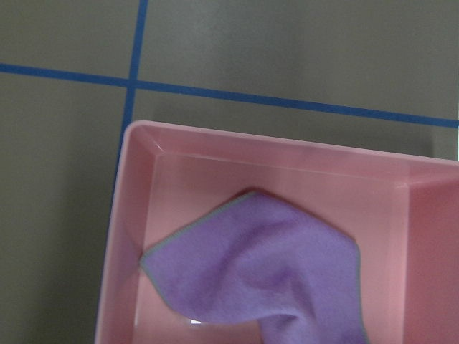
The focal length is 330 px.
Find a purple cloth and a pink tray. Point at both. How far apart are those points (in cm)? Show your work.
Purple cloth: at (265, 272), depth ≈ 35.0 cm
Pink tray: at (133, 216), depth ≈ 31.9 cm
Gap across the image ≈ 14.6 cm
Depth gap = 35.0 - 31.9 = 3.1 cm
Distance = √(gap across the image² + depth gap²) = √(14.6² + 3.1²) = 14.9 cm
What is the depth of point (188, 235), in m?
0.370
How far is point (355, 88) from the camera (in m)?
0.406
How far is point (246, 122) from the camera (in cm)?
39.3
